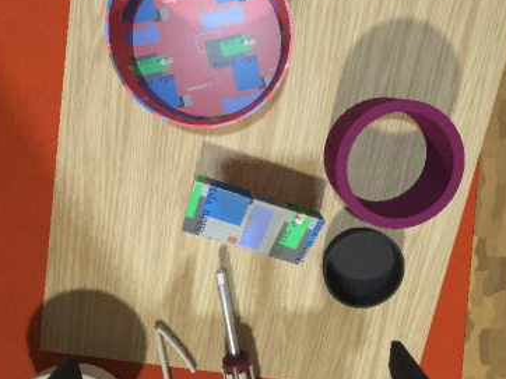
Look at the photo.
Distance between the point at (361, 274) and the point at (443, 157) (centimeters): 11.9
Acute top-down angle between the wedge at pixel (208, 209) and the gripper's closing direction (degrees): 21
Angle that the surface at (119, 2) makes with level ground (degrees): 89
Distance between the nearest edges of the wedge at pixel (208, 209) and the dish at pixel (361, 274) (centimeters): 1.4
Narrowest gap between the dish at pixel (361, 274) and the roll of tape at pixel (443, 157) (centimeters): 1.3
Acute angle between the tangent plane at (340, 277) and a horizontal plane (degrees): 1
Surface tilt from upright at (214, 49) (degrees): 90
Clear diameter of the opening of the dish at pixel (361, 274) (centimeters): 6.2
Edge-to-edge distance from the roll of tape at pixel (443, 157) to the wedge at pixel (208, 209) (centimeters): 2.1
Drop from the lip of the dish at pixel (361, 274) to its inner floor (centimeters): 1.5
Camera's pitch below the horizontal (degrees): 76
